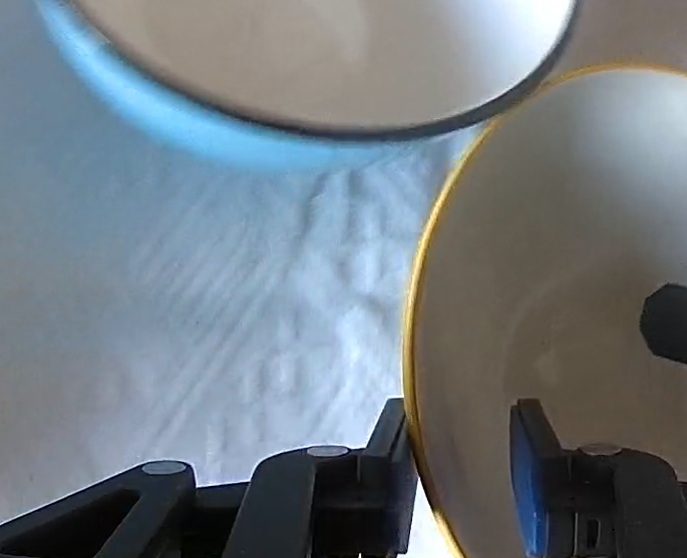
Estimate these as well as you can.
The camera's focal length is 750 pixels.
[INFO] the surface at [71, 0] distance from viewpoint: 13 cm.
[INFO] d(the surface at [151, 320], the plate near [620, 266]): 12 cm.
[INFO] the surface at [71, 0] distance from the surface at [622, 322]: 14 cm.
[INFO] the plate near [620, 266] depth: 17 cm.
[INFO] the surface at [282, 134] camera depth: 14 cm.
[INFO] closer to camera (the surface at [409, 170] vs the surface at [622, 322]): The surface at [622, 322].
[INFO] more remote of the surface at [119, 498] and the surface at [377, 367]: The surface at [377, 367].
